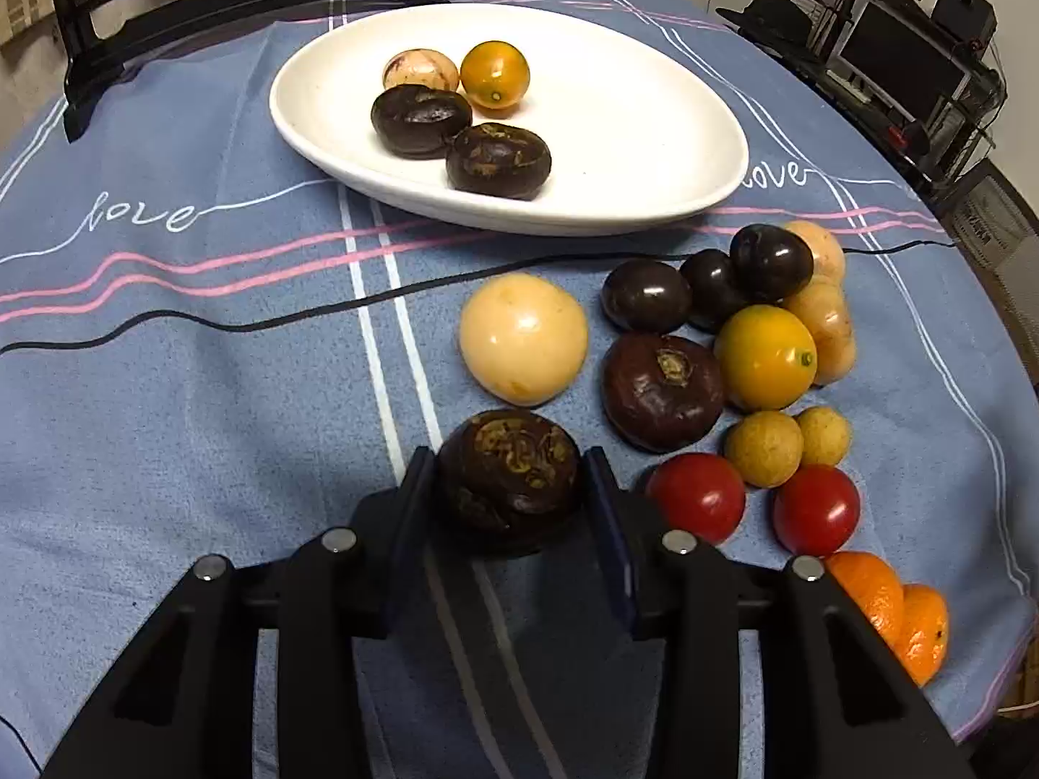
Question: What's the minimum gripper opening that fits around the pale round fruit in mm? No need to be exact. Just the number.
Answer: 39

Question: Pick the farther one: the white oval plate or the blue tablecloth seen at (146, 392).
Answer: white oval plate

